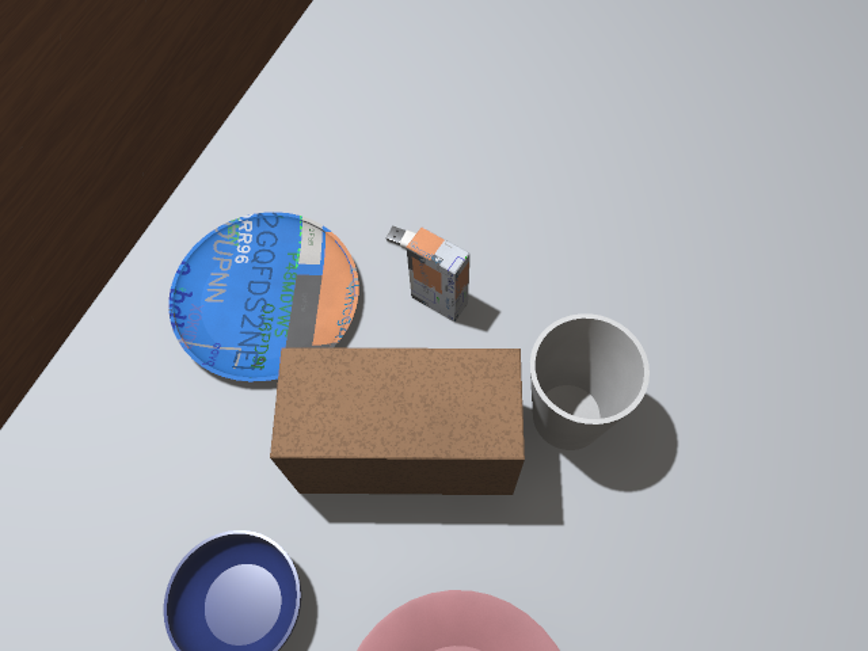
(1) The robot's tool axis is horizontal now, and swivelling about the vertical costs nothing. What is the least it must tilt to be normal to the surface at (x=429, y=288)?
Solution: About 0°
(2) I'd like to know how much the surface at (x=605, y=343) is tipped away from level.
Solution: About 83°
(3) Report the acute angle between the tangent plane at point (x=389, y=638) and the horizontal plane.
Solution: About 14°
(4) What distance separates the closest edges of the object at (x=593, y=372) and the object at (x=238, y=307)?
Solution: About 0.14 m
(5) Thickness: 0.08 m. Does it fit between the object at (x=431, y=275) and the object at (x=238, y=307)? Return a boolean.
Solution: False
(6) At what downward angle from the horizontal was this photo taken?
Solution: About 65°
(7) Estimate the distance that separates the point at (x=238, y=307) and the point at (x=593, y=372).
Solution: About 0.26 m
